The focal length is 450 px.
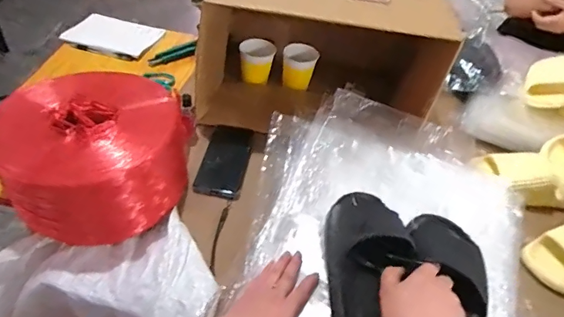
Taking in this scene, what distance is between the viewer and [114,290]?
22.86 inches

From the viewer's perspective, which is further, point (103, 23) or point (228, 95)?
point (103, 23)

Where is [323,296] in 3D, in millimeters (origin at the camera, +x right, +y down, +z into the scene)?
(55, 185, 600)

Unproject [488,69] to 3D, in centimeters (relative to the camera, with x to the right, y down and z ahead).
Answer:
(46.0, -19.9, 101.5)

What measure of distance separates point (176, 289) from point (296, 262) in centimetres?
16.9

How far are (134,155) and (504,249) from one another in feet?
1.767

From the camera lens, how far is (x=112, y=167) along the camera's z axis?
22.19 inches

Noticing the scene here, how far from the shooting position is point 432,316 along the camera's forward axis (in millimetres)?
523

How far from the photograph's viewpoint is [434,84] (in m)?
0.781

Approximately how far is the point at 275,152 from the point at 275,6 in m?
0.234

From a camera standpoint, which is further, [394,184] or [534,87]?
[534,87]

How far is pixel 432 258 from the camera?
572 mm

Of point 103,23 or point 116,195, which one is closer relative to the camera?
point 116,195

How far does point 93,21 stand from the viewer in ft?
3.401

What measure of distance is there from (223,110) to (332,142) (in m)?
0.248

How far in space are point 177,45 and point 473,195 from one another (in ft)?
2.392

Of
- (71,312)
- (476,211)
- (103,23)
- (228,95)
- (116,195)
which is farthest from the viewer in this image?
(103,23)

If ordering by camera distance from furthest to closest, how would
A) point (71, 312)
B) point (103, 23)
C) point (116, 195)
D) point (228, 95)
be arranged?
point (103, 23)
point (228, 95)
point (71, 312)
point (116, 195)

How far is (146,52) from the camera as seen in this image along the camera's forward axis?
101.9 centimetres

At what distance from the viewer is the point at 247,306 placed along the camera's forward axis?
1.770 feet

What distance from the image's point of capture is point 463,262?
590 mm

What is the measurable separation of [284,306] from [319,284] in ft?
0.233

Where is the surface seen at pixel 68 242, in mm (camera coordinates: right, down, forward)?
(-304, 119, 621)
